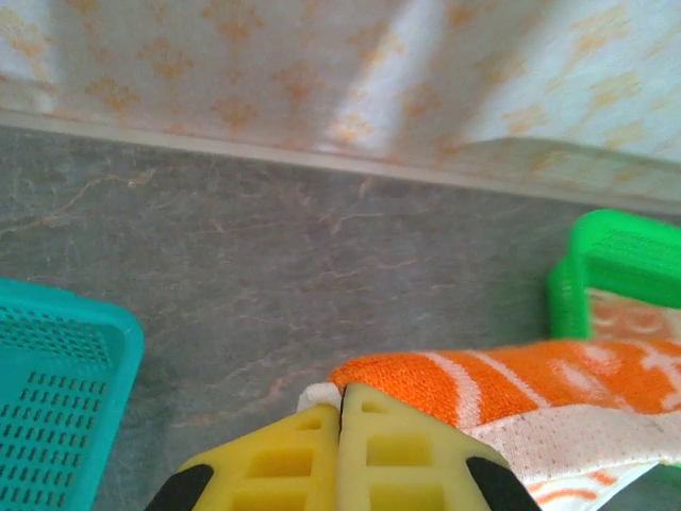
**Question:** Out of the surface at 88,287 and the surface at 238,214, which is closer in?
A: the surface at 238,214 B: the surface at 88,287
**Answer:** B: the surface at 88,287

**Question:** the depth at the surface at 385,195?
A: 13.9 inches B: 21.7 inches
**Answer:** B: 21.7 inches

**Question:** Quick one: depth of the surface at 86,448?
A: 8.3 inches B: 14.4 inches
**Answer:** B: 14.4 inches

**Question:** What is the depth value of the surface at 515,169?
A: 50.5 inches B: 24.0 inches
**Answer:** B: 24.0 inches

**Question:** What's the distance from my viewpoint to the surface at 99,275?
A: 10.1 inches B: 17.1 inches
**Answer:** B: 17.1 inches

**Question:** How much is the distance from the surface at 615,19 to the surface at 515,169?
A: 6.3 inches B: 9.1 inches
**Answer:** B: 9.1 inches

